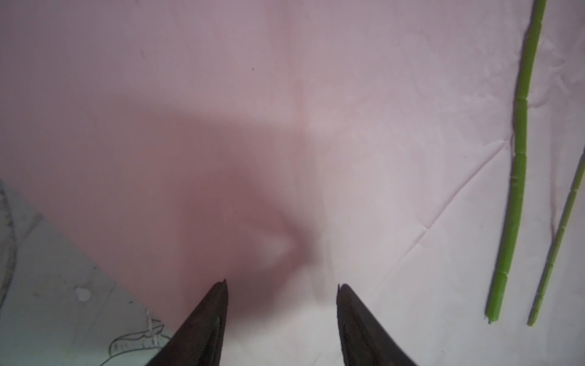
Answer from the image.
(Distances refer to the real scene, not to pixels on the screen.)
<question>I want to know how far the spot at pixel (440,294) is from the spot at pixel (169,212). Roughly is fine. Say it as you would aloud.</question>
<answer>Seventeen centimetres.</answer>
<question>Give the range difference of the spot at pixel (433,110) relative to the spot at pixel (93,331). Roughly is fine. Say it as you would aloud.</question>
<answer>Three centimetres.</answer>
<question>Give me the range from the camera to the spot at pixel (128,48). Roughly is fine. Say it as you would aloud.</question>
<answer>Nine centimetres.</answer>
